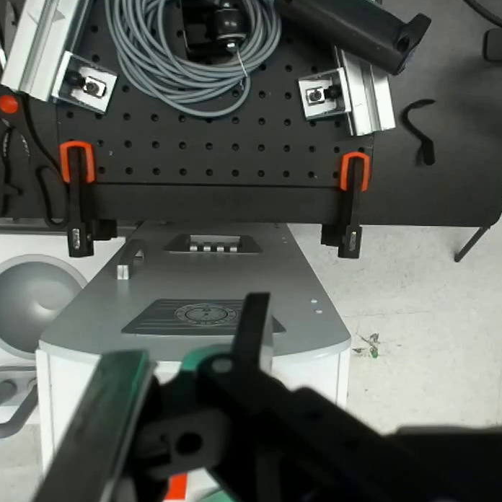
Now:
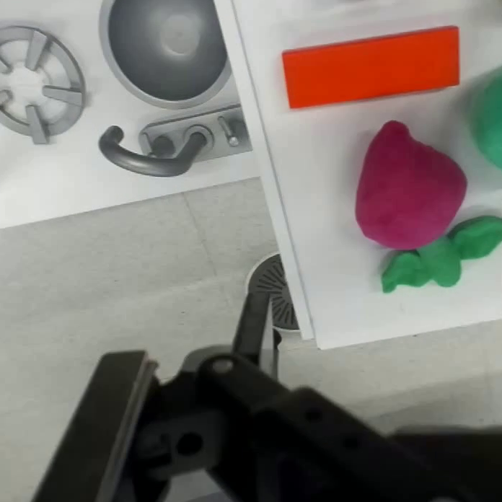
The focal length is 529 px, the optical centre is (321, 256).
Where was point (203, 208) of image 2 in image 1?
hidden
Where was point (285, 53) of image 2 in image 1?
hidden
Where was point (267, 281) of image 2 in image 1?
hidden
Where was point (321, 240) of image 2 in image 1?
out of view
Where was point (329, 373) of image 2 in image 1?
out of view
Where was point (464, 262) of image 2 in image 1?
out of view
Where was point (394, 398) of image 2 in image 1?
out of view
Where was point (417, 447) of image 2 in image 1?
on the gripper
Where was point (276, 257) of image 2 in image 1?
hidden
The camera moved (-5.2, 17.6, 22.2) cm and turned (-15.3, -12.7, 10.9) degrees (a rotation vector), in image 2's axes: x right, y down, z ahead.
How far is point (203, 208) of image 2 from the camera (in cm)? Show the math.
Match in image 1: hidden, so can't triangulate
Estimated depth ≈ 119.7 cm
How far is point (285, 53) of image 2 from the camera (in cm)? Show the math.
Match in image 1: hidden, so can't triangulate
Estimated depth ≈ 27.6 cm
